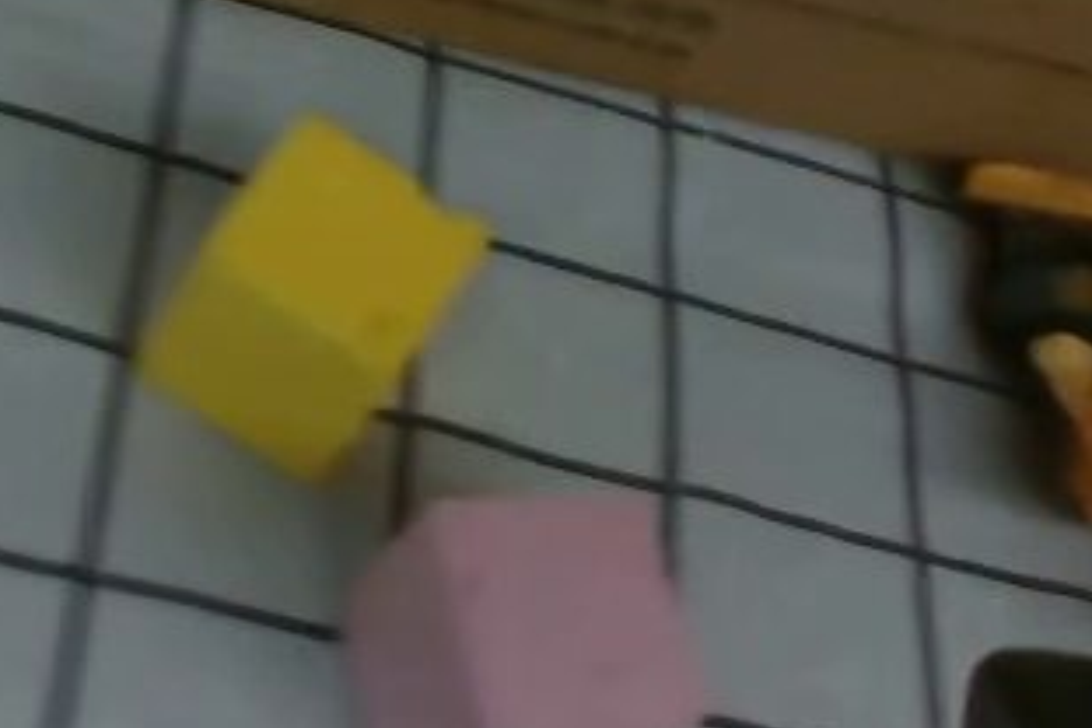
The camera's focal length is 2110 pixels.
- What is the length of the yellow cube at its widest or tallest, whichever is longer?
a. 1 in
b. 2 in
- b. 2 in
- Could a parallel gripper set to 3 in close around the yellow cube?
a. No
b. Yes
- b. Yes
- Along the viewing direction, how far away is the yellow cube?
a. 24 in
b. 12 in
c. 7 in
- b. 12 in
